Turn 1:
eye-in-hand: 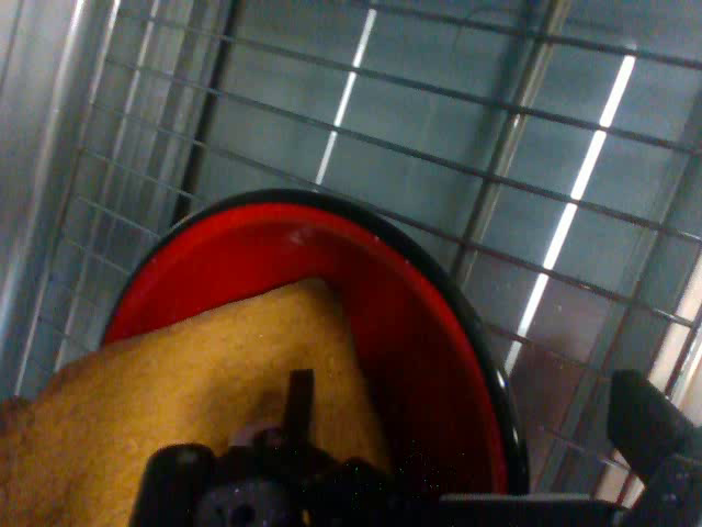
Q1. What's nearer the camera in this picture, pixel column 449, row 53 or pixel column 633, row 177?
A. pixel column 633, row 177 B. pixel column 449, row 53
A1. A. pixel column 633, row 177

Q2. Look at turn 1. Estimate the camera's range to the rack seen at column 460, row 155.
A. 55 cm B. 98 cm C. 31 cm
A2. C. 31 cm

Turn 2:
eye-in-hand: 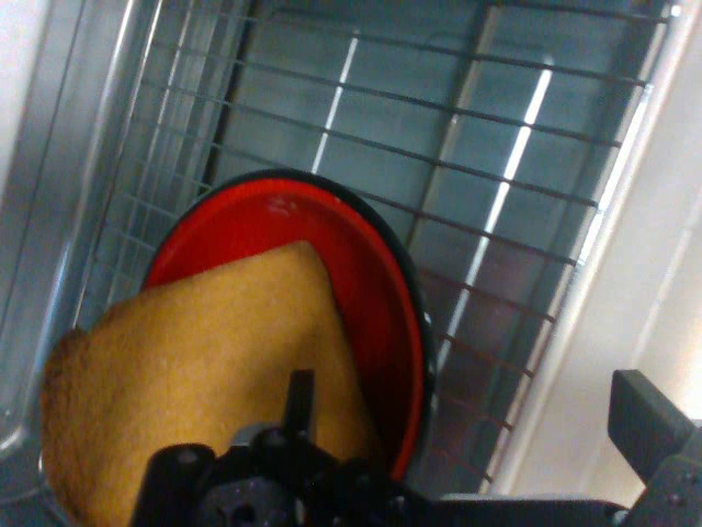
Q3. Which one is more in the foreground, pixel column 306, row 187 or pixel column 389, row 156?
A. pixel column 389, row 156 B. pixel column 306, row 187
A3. B. pixel column 306, row 187

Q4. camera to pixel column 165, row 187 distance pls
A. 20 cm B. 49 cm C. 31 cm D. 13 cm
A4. B. 49 cm

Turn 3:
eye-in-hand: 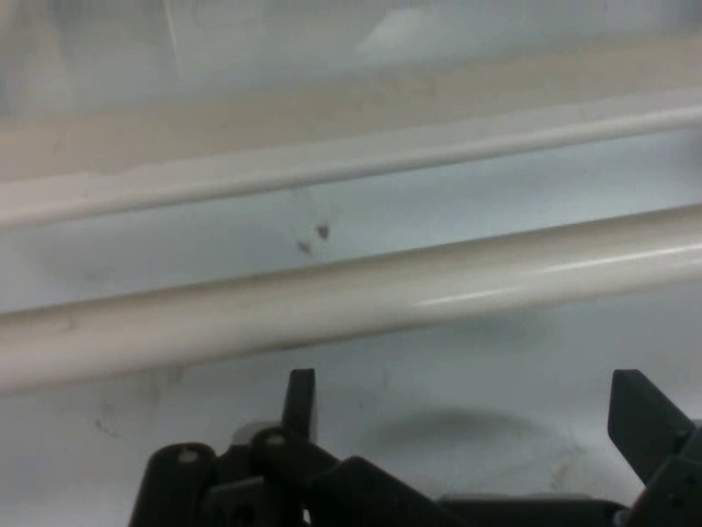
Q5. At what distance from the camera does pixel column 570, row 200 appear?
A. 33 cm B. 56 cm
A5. A. 33 cm

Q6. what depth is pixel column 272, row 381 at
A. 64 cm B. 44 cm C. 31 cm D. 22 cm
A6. C. 31 cm

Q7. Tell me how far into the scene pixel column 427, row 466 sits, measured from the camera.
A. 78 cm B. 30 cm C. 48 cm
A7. B. 30 cm

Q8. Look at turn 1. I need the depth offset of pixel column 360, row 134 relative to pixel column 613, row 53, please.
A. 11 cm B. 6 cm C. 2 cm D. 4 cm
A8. B. 6 cm

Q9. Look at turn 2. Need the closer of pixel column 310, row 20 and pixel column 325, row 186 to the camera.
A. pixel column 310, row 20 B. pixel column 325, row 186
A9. B. pixel column 325, row 186

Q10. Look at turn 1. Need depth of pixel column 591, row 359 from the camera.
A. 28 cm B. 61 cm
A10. A. 28 cm

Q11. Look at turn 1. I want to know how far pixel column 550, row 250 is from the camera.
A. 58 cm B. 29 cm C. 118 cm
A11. B. 29 cm

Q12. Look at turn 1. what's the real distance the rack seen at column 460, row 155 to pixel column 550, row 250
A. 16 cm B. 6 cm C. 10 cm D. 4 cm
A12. B. 6 cm

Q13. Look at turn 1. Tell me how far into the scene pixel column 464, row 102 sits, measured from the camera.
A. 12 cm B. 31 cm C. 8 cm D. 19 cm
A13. B. 31 cm

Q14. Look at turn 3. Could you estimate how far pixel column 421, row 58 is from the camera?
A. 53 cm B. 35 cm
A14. B. 35 cm

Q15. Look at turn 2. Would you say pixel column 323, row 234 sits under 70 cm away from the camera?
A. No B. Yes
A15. B. Yes

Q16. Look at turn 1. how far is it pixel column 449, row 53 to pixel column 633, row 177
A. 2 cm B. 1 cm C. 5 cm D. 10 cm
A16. D. 10 cm

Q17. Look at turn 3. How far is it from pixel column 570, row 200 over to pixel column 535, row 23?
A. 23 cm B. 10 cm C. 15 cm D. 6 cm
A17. B. 10 cm

